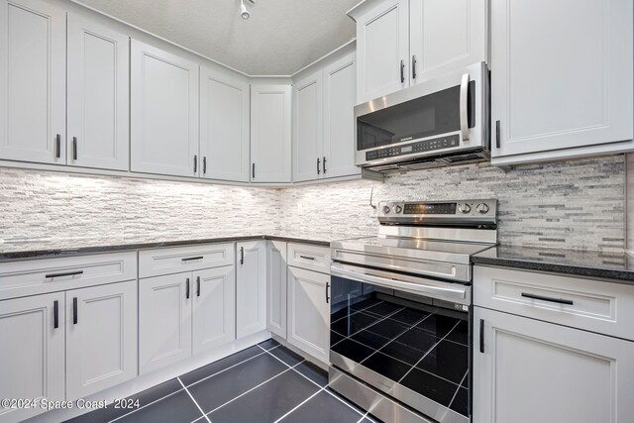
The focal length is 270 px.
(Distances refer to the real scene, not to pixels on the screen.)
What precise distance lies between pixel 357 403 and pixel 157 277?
1.56 metres

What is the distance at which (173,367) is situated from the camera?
1980 millimetres

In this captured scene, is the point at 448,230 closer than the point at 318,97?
Yes

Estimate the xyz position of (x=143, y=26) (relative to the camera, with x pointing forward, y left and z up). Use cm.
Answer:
(203, 132, 140)

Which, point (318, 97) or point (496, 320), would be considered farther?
point (318, 97)

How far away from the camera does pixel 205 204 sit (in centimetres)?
269

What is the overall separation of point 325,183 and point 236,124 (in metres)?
1.05

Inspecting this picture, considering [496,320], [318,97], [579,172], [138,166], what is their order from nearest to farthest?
[496,320], [579,172], [138,166], [318,97]

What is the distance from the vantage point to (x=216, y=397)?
5.74ft

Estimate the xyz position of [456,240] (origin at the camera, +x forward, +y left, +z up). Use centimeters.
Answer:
(172, -90, -19)

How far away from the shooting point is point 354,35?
2150 mm

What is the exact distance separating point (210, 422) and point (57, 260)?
4.12 ft

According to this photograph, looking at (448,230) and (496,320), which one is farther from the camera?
(448,230)

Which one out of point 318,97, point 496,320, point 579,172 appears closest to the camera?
point 496,320

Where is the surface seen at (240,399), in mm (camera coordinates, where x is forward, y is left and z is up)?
(1726, 495, -1213)

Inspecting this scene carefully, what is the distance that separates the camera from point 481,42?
1377 millimetres

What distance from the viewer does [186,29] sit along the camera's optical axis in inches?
80.0

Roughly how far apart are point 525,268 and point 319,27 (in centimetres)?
206

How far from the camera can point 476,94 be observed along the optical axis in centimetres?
137

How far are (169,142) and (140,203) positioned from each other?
0.59m

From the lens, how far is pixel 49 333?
147cm

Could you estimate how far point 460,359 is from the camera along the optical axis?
124cm

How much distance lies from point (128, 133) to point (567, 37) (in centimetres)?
263
